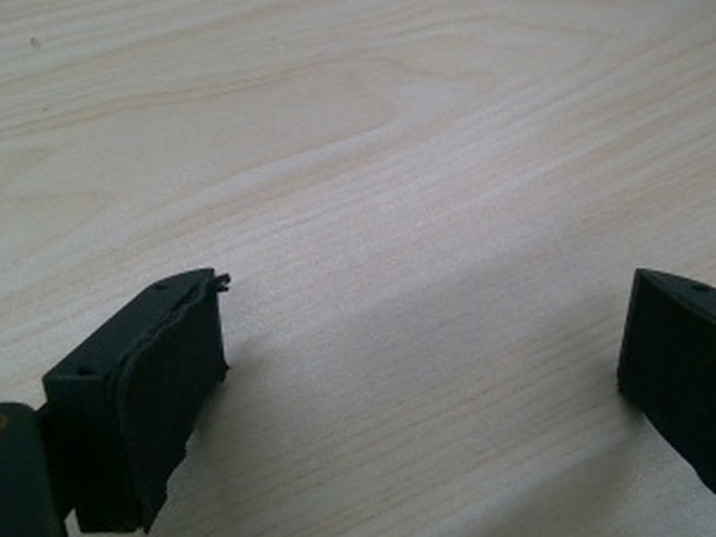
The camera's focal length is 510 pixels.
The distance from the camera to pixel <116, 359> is 3 inches.
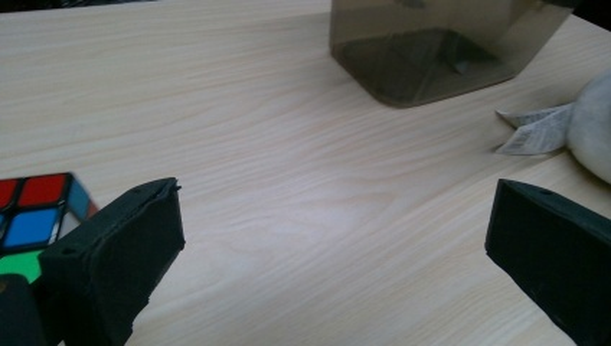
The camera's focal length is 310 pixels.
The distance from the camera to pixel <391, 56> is 10 inches.
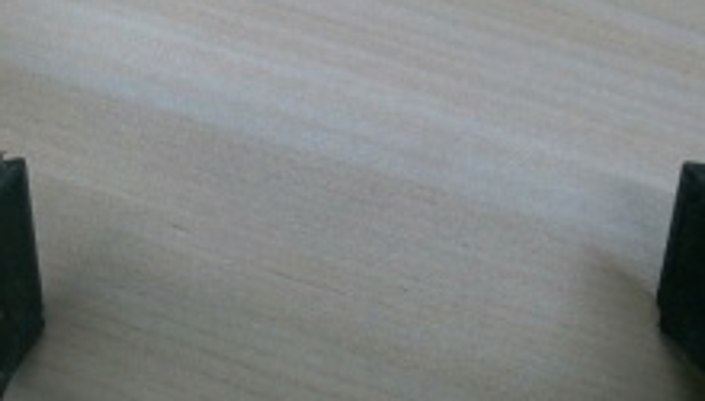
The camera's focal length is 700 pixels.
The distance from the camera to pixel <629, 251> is 4 inches.
